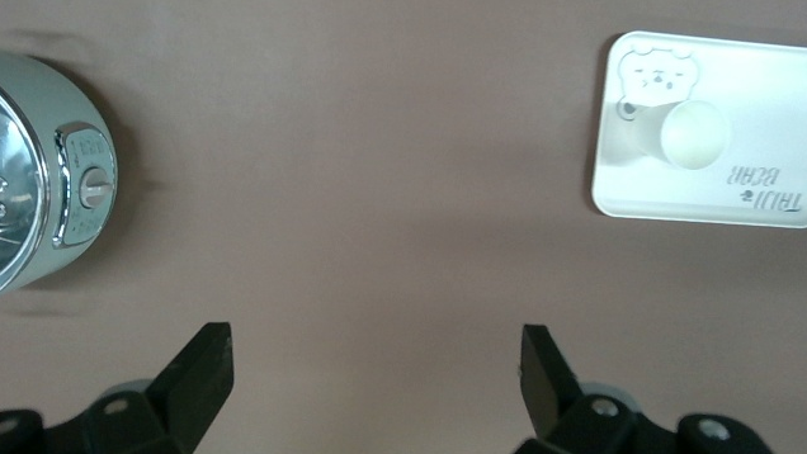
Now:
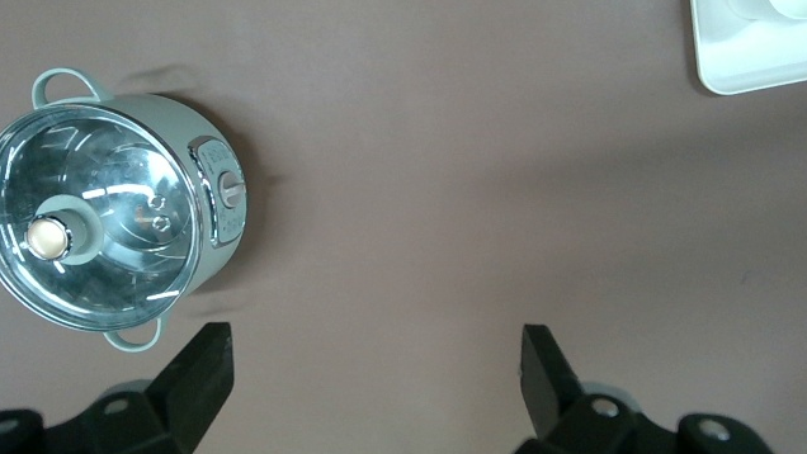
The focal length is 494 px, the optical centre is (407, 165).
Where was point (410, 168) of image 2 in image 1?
[301, 209]
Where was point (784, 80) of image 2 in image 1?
[660, 215]
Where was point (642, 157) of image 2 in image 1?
[525, 254]
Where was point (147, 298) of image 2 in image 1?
out of view
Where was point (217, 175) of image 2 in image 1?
[82, 170]
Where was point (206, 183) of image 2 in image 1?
[65, 173]
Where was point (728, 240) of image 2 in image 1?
[583, 349]
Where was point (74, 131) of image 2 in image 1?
out of view
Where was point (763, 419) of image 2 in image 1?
out of view
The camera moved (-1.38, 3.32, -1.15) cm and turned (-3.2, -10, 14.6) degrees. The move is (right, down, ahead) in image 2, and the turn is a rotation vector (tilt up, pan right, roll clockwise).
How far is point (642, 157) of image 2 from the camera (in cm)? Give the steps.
Same point in image 1: (525, 254)
Lens distortion: small
With the camera's turn undone = (525, 254) rotated by (3.2, 10, -14.6) degrees = (636, 185)
Shift in y = 185 − 157 = 28 px
Pixels from centre = 185 − 165 = 20 px
Depth = (focal length × move down − pixels from centre × move ahead) ÷ shift = (494 × 3.32 − 20 × (-1.15)) ÷ 28 = (1640.08 − (-23)) ÷ 28 = 1663.08 ÷ 28 = 59.4 cm
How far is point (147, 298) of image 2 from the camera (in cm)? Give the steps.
Same point in image 1: out of view, so can't triangulate
Depth by eye ≈ 53.3 cm
